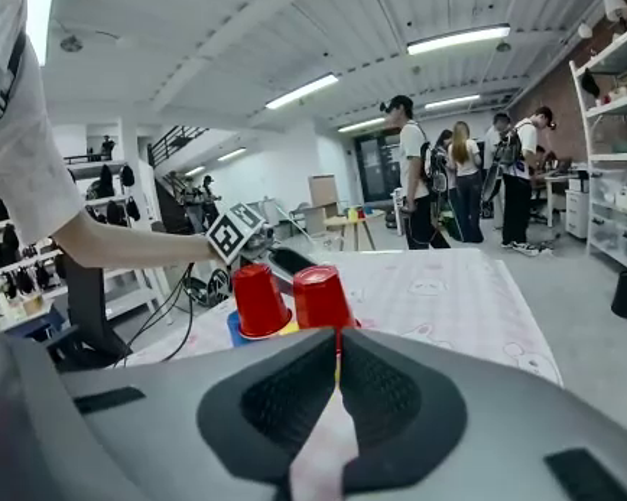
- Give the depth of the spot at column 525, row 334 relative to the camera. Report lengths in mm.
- Approximately 230 mm.
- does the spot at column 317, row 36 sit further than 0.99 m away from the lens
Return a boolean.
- true
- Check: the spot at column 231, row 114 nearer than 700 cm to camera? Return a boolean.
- true
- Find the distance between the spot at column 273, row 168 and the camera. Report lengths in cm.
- Close to 477.2 cm.
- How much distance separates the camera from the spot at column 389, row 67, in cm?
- Its depth is about 253.0 cm.
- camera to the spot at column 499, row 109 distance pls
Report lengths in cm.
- 359.8 cm or so.
